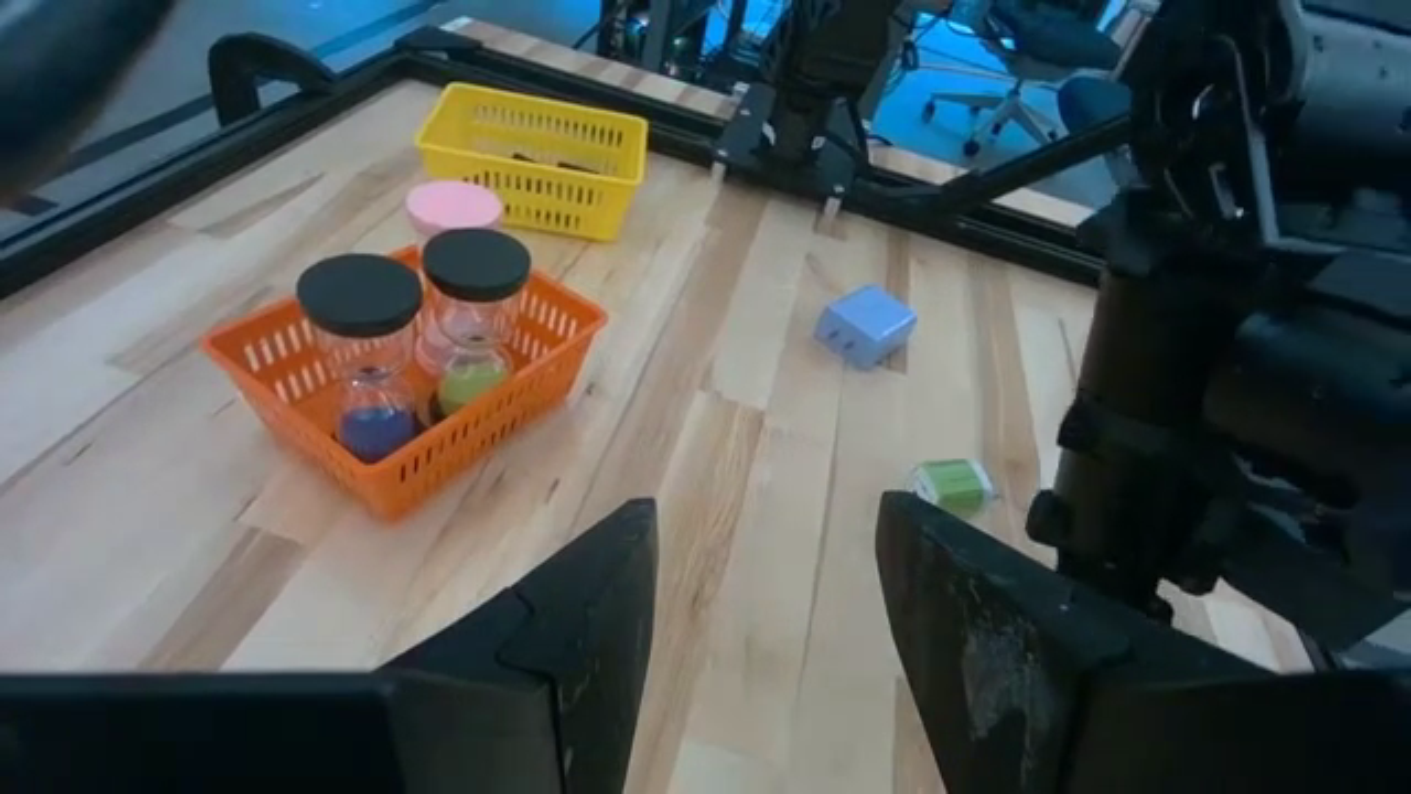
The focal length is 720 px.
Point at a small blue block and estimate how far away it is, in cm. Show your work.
Pixel: (869, 320)
Edges: (833, 303), (896, 347)
Size in the image = √((896 - 833)² + (347 - 303)²) = 77 px
Actual size ≈ 5.2 cm
Depth = focal length × actual size / size in the image = 720 × 5.2 / 77 = 48.6 cm
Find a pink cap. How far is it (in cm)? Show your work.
Pixel: (448, 206)
Edges: (409, 212), (498, 199)
Size in the image = √((498 - 409)² + (212 - 199)²) = 90 px
Actual size ≈ 4.2 cm
Depth = focal length × actual size / size in the image = 720 × 4.2 / 90 = 33.6 cm
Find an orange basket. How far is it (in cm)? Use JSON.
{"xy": [261, 349], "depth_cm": 32.7}
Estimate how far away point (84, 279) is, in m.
0.393
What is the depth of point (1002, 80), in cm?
326.1
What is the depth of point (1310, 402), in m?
0.179
